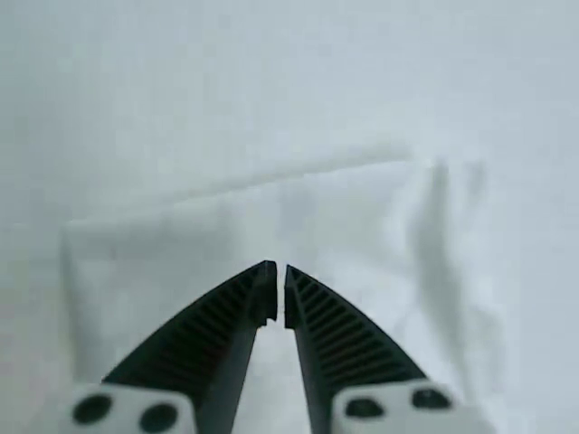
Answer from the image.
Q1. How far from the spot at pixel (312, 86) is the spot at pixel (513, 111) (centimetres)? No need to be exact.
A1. Around 10 cm, point to point.

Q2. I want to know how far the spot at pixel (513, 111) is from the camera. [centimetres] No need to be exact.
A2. Depth: 20 cm.

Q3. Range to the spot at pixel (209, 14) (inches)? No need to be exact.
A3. It's 8 in away.

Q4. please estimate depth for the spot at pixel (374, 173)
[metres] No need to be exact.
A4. That's 0.18 m.

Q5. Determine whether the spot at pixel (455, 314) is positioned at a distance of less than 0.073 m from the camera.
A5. no

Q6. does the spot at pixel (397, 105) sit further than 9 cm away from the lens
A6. yes

